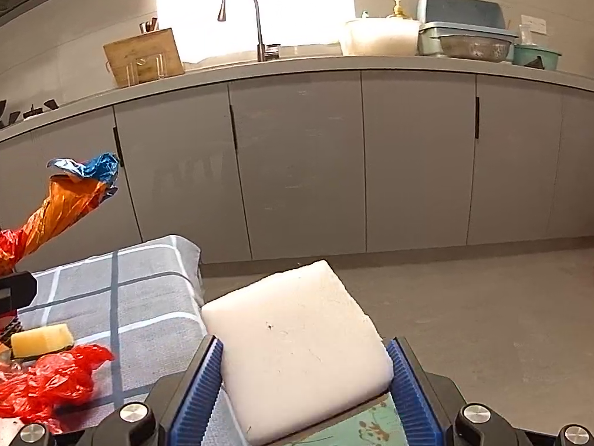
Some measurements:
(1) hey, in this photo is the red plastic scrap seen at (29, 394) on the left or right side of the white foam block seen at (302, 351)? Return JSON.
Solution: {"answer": "left"}
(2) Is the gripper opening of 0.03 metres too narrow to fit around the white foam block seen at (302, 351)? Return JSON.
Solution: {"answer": true}
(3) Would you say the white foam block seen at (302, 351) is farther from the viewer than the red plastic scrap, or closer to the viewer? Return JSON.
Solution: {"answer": "closer"}
